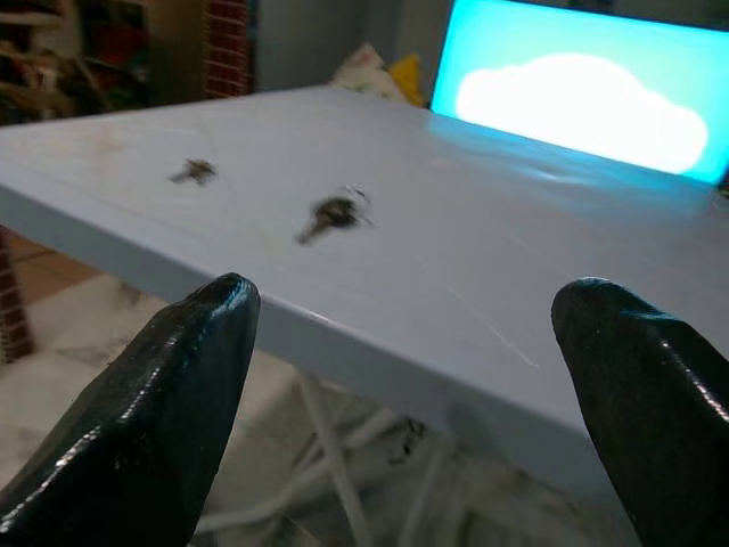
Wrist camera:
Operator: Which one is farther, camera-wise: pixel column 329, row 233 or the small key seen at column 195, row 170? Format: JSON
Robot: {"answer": "small key seen at column 195, row 170"}
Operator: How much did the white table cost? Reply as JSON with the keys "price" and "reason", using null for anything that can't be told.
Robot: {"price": null, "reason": "The photo doesn't show what the table cost."}
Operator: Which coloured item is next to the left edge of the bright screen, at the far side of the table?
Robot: A yellow item
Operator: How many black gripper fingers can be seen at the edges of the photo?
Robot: Two
